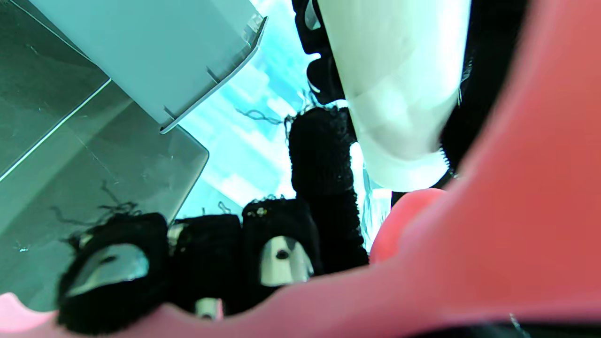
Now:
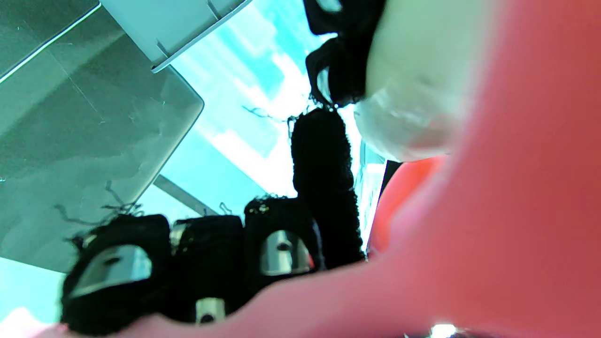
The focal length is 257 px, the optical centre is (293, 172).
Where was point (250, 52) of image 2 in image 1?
[247, 101]
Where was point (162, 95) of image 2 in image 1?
[169, 150]
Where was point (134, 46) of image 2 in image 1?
[142, 110]
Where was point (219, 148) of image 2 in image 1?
[226, 194]
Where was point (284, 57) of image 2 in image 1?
[279, 101]
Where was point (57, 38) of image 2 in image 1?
[74, 113]
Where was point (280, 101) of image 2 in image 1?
[278, 141]
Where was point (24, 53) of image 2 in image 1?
[44, 130]
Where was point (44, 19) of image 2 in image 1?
[62, 98]
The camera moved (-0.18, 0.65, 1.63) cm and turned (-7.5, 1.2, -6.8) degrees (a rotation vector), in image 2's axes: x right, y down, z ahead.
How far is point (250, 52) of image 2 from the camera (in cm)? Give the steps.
Same point in image 1: (247, 101)
Lens distortion: small
Corrected for the turn = (247, 101) rotated by (7.5, -1.2, 6.8) degrees = (250, 57)
Shift in y = 57 - 52 = 5 px, too small to triangulate
Estimated depth ≈ 59.8 cm
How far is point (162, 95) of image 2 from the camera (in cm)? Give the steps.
Same point in image 1: (169, 150)
Lens distortion: small
Corrected for the turn = (169, 150) rotated by (7.5, -1.2, 6.8) degrees = (165, 100)
Shift in y = 100 - 95 = 5 px, too small to triangulate
Estimated depth ≈ 44.8 cm
